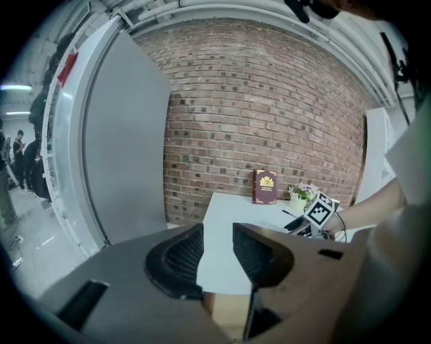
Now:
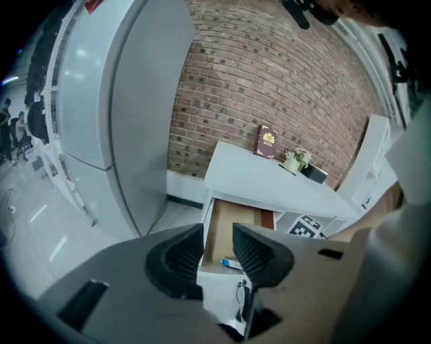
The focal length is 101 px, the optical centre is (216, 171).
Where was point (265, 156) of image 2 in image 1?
[266, 203]
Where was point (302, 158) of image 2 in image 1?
[307, 195]
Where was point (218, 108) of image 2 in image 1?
[208, 160]
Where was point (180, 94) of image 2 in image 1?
[169, 151]
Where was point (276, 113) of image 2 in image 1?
[270, 151]
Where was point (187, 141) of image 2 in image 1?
[183, 196]
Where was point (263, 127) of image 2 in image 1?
[258, 171]
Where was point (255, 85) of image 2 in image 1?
[241, 128]
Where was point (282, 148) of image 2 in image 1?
[284, 186]
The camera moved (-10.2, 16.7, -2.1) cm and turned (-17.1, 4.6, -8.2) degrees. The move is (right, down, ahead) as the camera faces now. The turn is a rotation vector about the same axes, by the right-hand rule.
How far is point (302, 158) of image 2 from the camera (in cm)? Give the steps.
Same point in image 1: (307, 195)
Lens distortion: too large to triangulate
Depth: about 61.5 cm
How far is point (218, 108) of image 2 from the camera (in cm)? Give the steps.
Same point in image 1: (208, 160)
Lens distortion: too large to triangulate
Depth: about 65.9 cm
